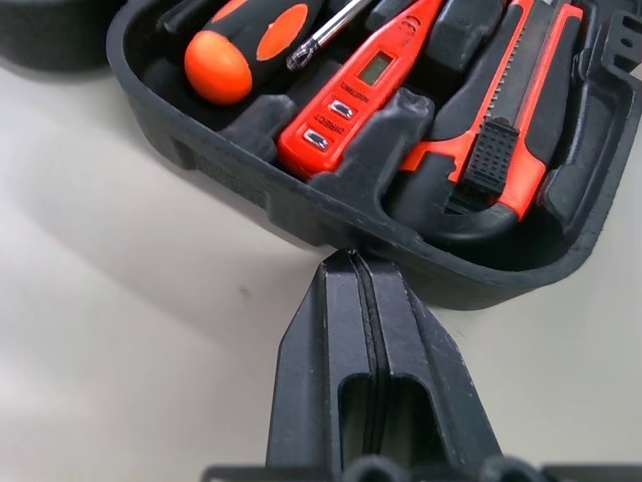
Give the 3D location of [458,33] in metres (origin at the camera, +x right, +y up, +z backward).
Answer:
(0.045, 0.069, -0.129)

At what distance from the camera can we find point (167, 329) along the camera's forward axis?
97 mm

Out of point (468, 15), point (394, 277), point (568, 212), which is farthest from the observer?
point (468, 15)

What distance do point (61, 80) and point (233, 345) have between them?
0.10 metres

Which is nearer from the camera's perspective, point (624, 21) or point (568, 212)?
point (568, 212)

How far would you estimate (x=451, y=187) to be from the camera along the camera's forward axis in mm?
106

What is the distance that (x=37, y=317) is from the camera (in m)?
0.10

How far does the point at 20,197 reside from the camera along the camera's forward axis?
0.350 ft

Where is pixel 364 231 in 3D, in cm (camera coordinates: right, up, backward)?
(1.0, 0.2, -8.9)

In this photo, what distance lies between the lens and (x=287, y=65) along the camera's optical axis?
0.406ft

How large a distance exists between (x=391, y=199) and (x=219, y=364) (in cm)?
6.1

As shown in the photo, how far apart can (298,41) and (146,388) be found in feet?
0.35

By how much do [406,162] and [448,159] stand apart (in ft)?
0.04

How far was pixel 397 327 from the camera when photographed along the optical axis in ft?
0.21

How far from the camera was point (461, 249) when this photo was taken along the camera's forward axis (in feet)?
0.34

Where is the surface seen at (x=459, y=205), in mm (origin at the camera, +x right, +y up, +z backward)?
(37, 10, -106)

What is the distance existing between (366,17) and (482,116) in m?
0.05

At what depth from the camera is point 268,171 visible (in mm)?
94

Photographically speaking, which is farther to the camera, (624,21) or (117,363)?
(624,21)

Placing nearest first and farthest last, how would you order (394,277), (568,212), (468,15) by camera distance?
(394,277), (568,212), (468,15)

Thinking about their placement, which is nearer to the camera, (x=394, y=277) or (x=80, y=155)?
(x=394, y=277)

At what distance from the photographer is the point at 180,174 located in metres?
0.12

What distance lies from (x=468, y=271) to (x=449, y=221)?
2.1 cm
